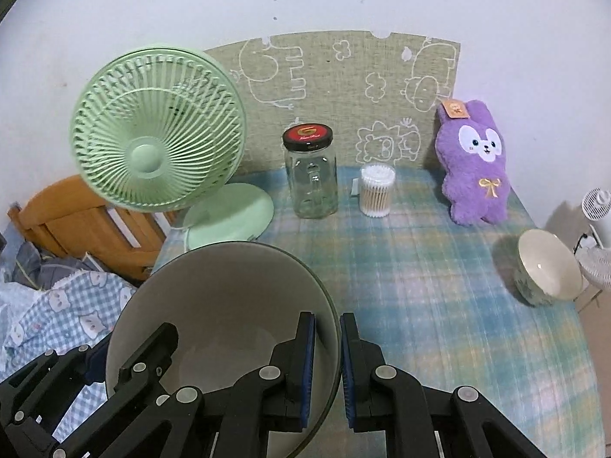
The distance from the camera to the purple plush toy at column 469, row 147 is 35.4 centimeters.
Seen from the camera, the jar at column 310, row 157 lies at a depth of 34.3 centimeters.
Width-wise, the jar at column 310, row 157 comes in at 6.9 centimeters.
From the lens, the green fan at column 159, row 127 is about 19.7 centimeters away.
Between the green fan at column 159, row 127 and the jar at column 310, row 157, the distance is 20.2 centimeters.
